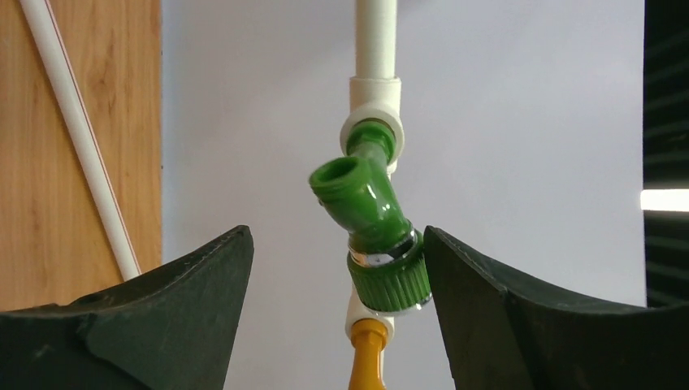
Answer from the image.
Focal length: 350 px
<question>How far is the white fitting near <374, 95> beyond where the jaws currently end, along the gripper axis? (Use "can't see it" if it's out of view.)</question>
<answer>10.7 centimeters</answer>
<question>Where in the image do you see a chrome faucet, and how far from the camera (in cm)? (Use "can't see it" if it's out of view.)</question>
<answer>can't see it</answer>
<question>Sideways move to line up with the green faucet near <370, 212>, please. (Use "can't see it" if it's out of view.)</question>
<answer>right 1.6 centimeters</answer>
